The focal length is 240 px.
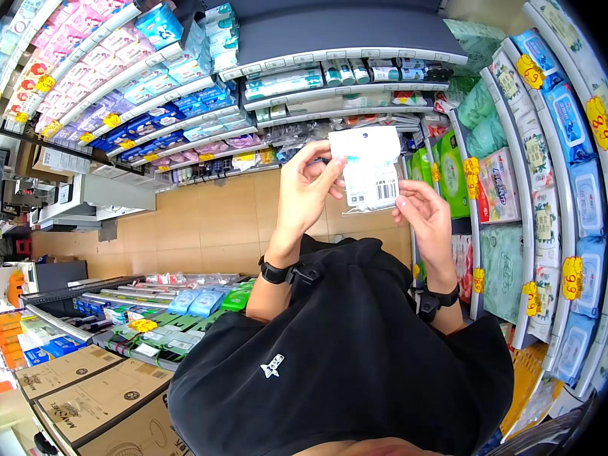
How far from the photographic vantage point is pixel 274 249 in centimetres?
34.3

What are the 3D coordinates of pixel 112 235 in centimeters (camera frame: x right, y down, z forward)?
(-194.2, 7.9, 182.2)

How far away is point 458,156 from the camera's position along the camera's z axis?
85.9cm

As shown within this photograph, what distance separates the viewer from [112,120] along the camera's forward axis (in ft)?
2.205

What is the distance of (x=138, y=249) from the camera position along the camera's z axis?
1.771 m

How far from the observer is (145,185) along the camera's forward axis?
1.566 meters

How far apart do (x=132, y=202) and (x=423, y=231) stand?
205.1cm

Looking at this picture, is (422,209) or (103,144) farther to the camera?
(103,144)

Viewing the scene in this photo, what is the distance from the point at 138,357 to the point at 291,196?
1.627ft

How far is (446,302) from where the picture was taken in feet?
1.124

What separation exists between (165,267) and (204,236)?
17.58 inches

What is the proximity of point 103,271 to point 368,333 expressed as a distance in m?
2.772

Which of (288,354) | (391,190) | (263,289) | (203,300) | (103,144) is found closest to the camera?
(288,354)

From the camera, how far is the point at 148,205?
5.685ft

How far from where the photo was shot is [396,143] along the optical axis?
295mm

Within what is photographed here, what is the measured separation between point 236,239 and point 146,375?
54.28 inches

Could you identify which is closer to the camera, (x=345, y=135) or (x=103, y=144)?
(x=345, y=135)

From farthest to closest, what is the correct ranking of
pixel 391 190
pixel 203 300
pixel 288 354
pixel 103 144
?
pixel 103 144 > pixel 203 300 > pixel 391 190 > pixel 288 354

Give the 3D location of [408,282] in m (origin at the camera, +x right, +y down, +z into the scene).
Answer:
(0.290, 0.149, 0.591)

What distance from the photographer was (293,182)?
308 mm

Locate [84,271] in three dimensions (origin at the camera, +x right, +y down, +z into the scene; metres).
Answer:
(-2.472, 0.516, 1.758)

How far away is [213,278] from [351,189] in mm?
1458

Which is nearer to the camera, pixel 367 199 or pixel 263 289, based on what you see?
pixel 367 199
